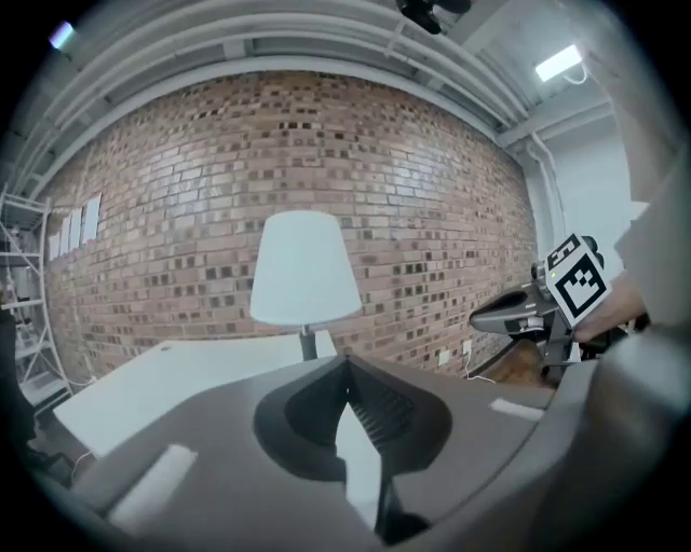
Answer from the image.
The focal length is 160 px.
the surface at <342, 233> range from camera:
728 millimeters
the surface at <300, 256> camera distance:
241 millimeters
the surface at <470, 346> → the surface at <332, 205> length:
1367 millimeters
the surface at <470, 346> range from camera:
1000 millimeters
